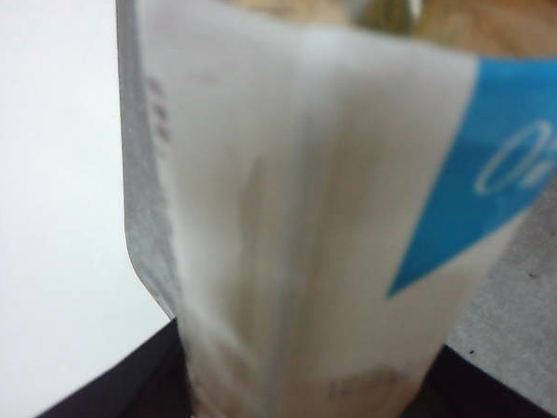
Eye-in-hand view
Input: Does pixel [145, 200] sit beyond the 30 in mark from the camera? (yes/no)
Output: no
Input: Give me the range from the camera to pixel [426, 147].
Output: 4.6 in
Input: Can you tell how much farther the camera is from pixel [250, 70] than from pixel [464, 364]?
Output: 2.3 in
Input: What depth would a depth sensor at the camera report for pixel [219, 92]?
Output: 8.9 in
